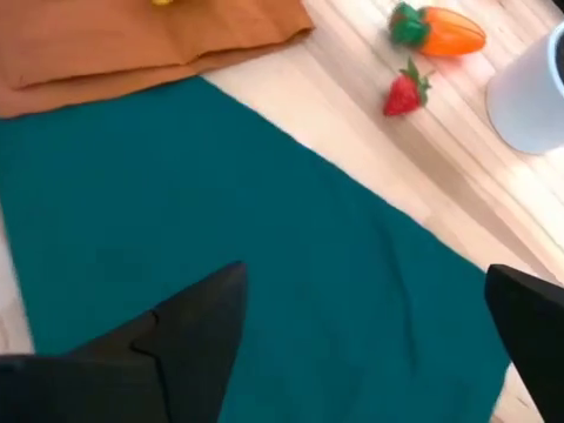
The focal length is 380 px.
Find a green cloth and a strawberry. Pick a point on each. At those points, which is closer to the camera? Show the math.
Green cloth: pixel (156, 186), depth ~ 26.3 cm
Strawberry: pixel (407, 98), depth ~ 31.2 cm
Comparison: 26.3 < 31.2
Answer: green cloth
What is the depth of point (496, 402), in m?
0.305
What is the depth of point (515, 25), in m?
0.397
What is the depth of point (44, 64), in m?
0.246
